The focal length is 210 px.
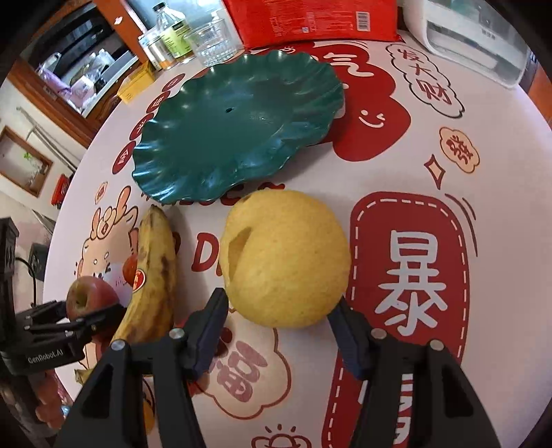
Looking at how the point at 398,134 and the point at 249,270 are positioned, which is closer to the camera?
the point at 249,270

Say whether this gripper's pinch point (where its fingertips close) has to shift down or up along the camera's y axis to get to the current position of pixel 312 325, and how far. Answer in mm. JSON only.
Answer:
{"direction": "down", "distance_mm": 19}

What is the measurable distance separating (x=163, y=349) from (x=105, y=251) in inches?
8.66

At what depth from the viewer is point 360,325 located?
0.259ft

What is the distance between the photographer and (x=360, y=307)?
0.119 meters

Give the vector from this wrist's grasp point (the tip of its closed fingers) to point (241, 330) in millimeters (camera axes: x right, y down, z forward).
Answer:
(-25, 27, 3)

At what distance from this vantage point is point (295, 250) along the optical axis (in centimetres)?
7.8

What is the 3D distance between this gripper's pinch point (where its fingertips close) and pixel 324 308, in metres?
0.052

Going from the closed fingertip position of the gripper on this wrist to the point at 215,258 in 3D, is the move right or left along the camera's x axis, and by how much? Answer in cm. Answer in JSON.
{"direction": "left", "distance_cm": 4.7}

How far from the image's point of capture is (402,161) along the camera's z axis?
0.140m

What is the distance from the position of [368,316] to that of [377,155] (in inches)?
4.80

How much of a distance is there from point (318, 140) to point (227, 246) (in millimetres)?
100

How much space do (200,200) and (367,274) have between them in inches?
4.94

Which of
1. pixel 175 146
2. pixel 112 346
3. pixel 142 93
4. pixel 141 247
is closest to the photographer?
pixel 112 346

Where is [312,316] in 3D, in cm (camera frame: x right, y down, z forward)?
(1.5, 3.2, 8.1)

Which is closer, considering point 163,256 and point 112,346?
point 112,346

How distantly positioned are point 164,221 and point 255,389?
14.5cm

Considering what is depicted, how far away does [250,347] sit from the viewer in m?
0.127

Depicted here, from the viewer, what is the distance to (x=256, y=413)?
0.361 ft

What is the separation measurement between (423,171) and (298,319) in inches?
5.84

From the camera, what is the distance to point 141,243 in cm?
13.7

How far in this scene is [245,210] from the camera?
0.312 ft

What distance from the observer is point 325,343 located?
117mm

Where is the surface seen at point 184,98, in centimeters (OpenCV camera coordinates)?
(-12.6, -19.0, 22.2)

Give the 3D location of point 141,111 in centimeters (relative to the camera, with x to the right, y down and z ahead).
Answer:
(-27.1, -25.1, 30.1)

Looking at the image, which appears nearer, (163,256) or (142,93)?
(163,256)

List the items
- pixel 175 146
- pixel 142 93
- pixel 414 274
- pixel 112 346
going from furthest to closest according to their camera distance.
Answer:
pixel 142 93 > pixel 175 146 > pixel 414 274 > pixel 112 346
